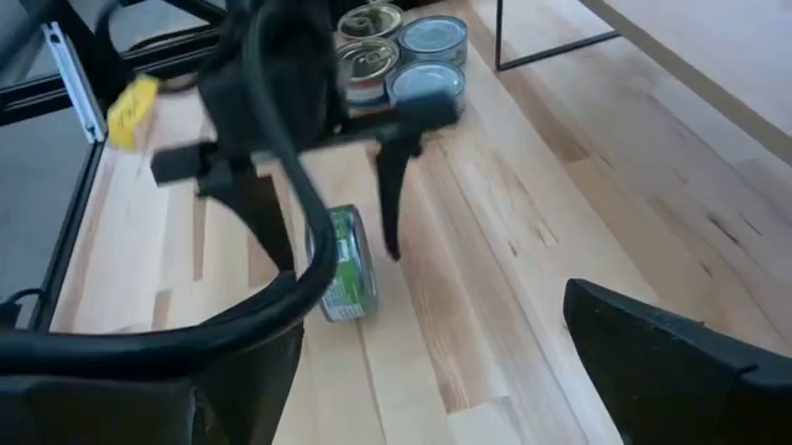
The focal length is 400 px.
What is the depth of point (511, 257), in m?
0.333
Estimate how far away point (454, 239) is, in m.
0.352
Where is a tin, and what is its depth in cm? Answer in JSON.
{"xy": [433, 38], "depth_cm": 49.0}
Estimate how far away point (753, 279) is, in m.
0.292
